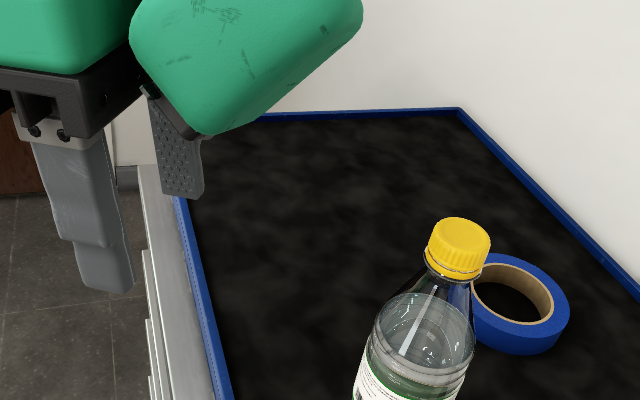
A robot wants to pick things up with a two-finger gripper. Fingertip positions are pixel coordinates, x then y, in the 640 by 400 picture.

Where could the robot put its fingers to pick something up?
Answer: [[401, 257], [494, 294]]

